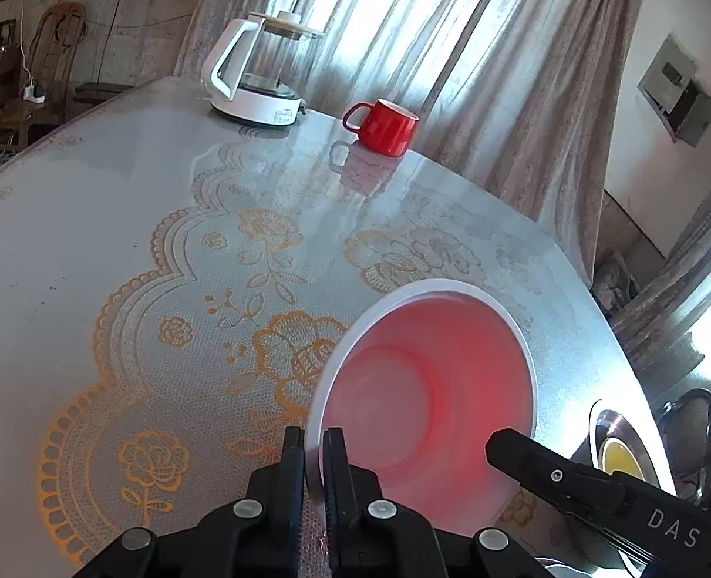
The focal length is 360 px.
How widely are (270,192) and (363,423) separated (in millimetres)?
257

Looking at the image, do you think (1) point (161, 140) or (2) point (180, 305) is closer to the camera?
(2) point (180, 305)

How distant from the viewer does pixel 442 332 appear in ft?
0.53

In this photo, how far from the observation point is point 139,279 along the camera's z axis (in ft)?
0.65

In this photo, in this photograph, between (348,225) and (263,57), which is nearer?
(348,225)

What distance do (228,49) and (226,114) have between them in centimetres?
12.1

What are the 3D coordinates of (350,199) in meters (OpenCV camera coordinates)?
(-0.004, -0.103, 0.409)

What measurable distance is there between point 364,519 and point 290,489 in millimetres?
21

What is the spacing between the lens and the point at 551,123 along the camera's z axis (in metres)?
1.46

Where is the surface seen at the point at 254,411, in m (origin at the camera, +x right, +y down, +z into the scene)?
(-0.052, 0.063, 0.174)

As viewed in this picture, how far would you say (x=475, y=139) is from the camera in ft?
5.27

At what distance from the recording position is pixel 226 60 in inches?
15.46

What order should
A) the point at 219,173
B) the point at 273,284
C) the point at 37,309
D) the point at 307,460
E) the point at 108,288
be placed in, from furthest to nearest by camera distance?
the point at 219,173, the point at 273,284, the point at 108,288, the point at 37,309, the point at 307,460

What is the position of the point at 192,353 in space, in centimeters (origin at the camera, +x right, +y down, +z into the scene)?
(-8.9, 3.4, 18.1)

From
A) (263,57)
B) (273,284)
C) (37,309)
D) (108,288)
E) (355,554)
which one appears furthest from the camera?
(263,57)

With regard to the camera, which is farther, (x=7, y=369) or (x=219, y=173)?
(x=219, y=173)

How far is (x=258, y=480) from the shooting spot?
82 millimetres

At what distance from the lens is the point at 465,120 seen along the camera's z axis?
1.60 metres

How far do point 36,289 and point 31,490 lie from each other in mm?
125

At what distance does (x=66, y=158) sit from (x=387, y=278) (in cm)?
34.0

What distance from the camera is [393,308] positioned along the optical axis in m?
0.13

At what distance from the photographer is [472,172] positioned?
169.4cm

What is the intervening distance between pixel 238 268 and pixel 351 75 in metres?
1.59
